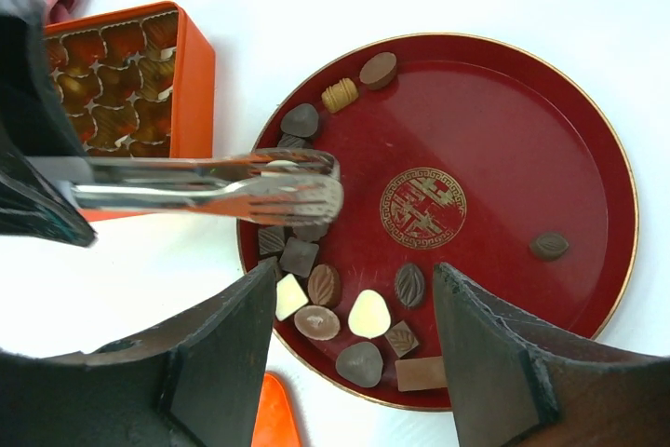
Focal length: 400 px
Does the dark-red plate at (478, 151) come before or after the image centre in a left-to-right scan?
After.
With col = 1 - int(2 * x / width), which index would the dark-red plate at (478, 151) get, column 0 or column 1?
Column 0.
